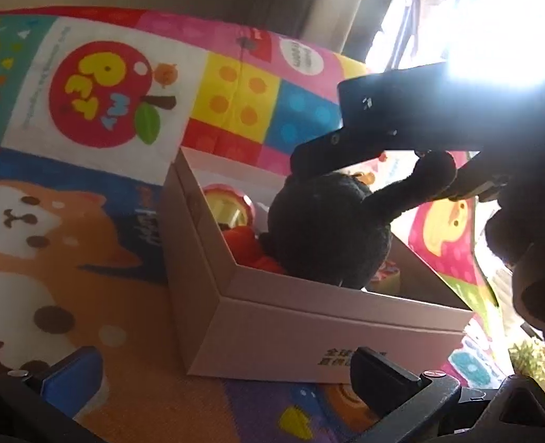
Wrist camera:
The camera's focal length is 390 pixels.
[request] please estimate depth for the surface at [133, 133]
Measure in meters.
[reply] approx. 0.420m
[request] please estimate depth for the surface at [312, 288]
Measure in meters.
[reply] approx. 0.190m
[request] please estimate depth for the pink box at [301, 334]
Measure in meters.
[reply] approx. 0.200m
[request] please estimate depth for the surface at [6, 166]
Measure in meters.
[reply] approx. 0.315m
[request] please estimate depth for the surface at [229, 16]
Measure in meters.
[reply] approx. 1.177m
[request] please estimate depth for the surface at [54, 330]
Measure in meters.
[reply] approx. 0.176m
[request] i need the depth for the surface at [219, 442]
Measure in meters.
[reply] approx. 0.160m
